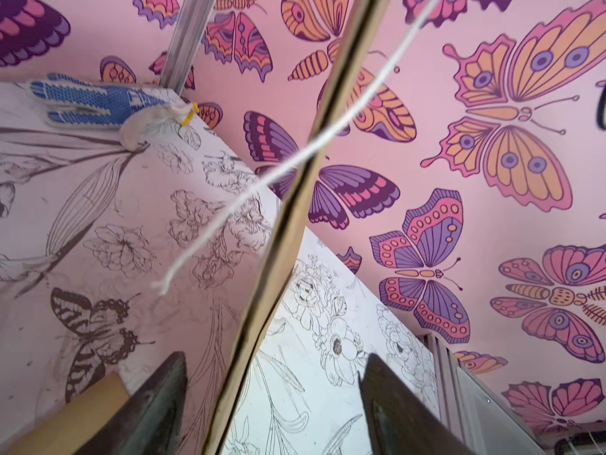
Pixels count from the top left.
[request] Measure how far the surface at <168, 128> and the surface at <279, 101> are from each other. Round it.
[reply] around 8 inches
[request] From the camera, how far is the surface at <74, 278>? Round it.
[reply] around 8 inches
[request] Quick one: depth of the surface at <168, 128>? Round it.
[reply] around 16 inches
